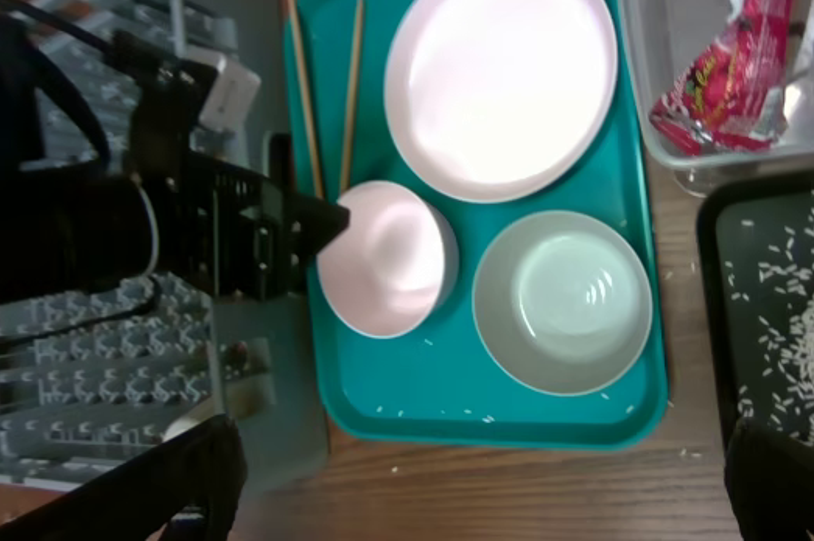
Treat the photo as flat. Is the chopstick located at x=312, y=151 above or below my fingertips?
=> Above.
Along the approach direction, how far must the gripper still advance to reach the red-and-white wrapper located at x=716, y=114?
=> ~18.0cm.
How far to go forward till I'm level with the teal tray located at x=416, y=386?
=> ~27.3cm.
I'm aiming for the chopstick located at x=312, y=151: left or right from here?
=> Left.
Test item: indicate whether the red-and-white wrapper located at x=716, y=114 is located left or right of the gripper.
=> Right.
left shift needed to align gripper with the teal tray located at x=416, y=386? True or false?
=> True.
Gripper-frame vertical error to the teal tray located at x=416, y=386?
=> 20.5cm down.
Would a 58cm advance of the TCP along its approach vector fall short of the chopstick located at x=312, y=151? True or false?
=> False.
